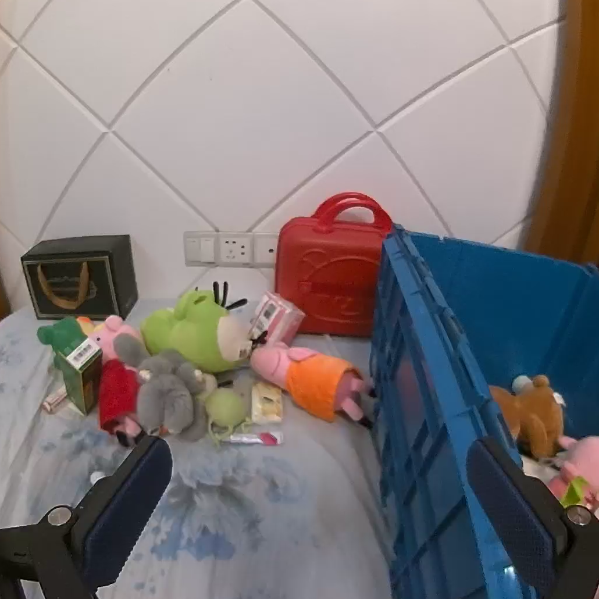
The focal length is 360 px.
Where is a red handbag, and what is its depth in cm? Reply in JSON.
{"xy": [327, 260], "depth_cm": 66.9}
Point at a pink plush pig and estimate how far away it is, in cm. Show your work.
Pixel: (321, 384)
Endpoints: (250, 364), (358, 397)
Span in the image = √((358 - 250)² + (397 - 364)²) = 113 px
Real span ≈ 18.5 cm
Distance from the camera = focal length × real span / span in the image = 360 × 18.5 / 113 = 58.9 cm
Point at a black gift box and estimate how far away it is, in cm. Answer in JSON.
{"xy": [82, 276], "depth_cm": 66.7}
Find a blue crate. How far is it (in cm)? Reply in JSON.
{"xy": [502, 300], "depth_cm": 57.8}
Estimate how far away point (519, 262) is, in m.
0.537
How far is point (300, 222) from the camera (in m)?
0.695
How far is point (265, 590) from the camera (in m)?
0.346
